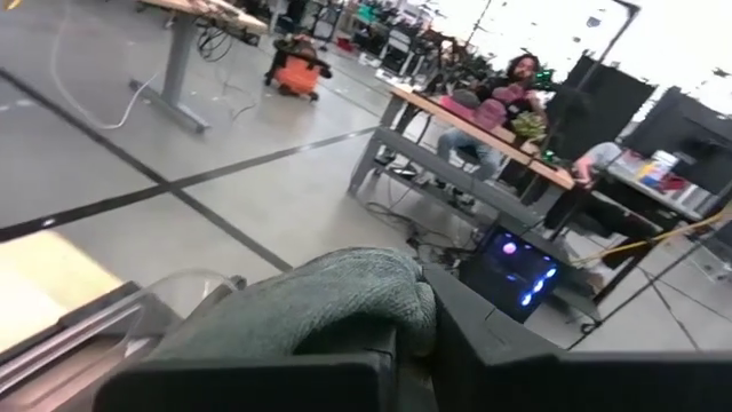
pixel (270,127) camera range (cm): 306.3
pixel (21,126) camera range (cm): 177.9
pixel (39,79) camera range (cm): 212.9
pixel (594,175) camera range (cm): 237.1
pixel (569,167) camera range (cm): 242.8
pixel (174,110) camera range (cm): 248.6
